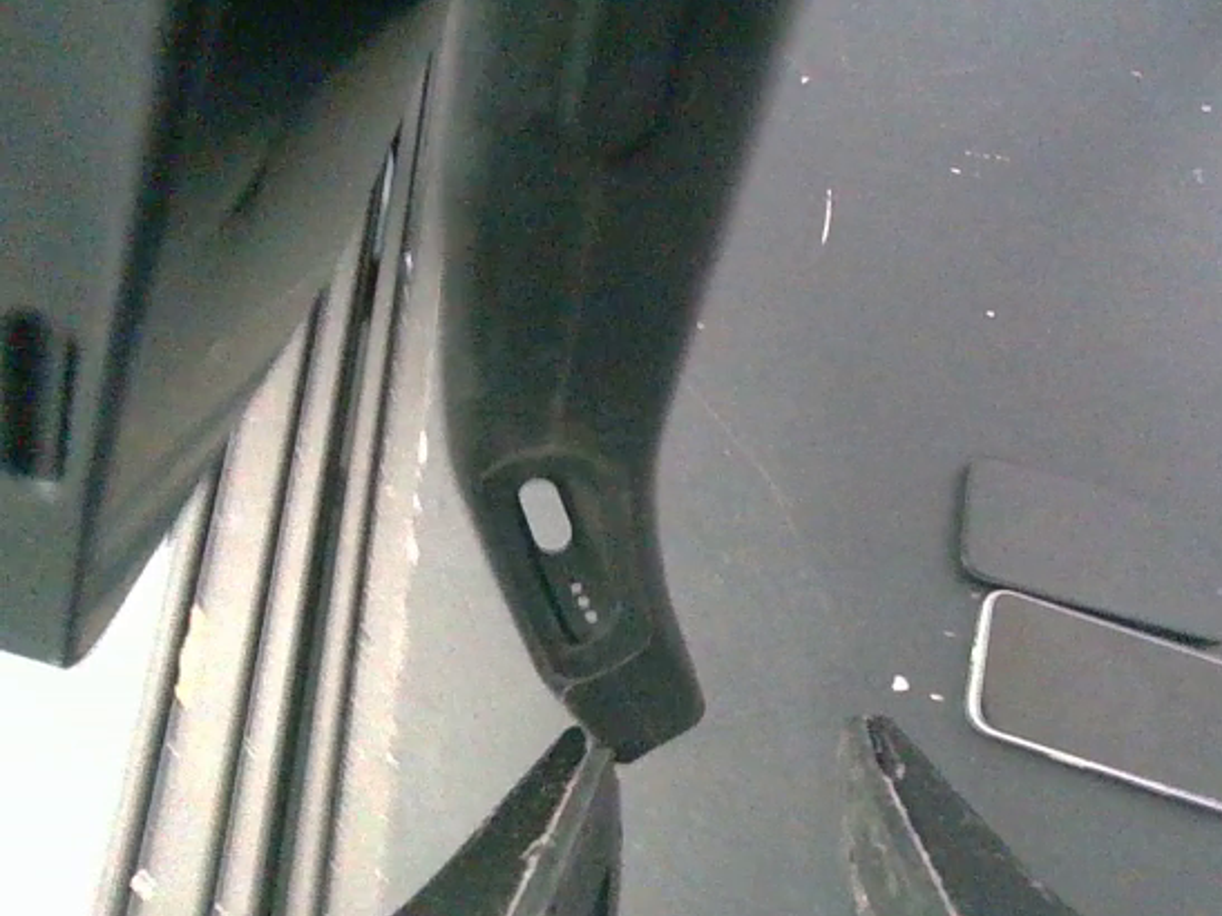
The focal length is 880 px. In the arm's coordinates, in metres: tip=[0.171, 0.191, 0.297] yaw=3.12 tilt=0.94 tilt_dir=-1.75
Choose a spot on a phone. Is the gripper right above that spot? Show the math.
Phone: at (1140, 709)
Where the gripper would land: (577, 863)
Offset right in the picture ≈ 0.258 m
Offset up in the picture ≈ 0.070 m
Picture right, in the arm's axes = (cos(yaw), sin(yaw)) = (cos(3.12), sin(3.12)) = (-1.000, 0.022)
Picture up, in the arm's axes = (-sin(yaw), cos(yaw)) = (-0.022, -1.000)
Move = offset right * picture right + offset up * picture up = 0.258 * (-1.000, 0.022) + 0.070 * (-0.022, -1.000) = (-0.260, -0.064) m
New position = tip + move = (0.171, 0.191) + (-0.260, -0.064) = (-0.089, 0.127) m
Distance to move = sqrt((-0.260)^2 + (-0.064)^2) = 0.268 m
Lined up (within 0.02 m)? 0.268 >= 0.02, so no
